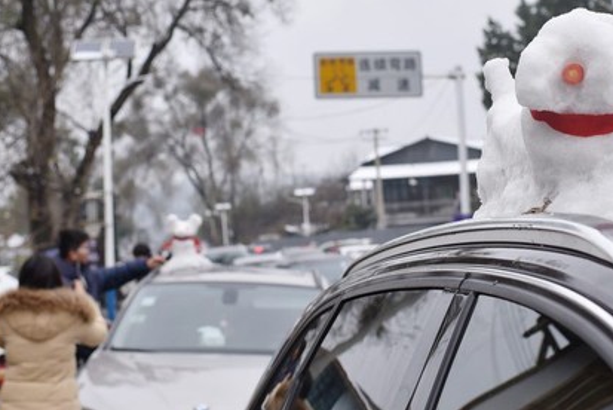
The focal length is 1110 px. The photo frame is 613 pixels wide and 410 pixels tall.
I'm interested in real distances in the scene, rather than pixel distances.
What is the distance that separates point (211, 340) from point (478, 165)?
4.49m

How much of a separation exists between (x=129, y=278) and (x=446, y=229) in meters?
7.37

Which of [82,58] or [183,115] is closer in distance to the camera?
[82,58]

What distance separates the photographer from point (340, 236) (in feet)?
188

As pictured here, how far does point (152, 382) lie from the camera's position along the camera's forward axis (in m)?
6.23

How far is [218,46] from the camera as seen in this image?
27162mm

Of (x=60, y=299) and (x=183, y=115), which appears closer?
(x=60, y=299)

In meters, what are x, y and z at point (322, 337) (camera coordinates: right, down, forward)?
(0.04, 0.31, 2.61)

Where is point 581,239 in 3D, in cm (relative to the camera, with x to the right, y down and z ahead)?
(40, 5, 158)

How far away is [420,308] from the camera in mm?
1984

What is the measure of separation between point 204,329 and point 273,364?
428 centimetres

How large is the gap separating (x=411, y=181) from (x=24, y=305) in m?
39.6

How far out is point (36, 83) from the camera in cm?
2186

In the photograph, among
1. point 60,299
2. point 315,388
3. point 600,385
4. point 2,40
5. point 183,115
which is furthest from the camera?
point 183,115

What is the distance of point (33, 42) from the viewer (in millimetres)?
20875

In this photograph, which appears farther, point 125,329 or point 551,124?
point 125,329

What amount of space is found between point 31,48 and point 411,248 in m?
19.6

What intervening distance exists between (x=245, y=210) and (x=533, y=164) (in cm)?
7436

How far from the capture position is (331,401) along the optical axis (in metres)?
2.35

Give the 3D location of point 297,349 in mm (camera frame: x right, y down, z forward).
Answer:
(-22, 368, 2824)

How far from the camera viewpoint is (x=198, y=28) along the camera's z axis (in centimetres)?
2669

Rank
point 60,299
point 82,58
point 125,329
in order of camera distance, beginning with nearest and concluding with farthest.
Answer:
point 60,299 → point 125,329 → point 82,58

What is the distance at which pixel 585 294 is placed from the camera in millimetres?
1436
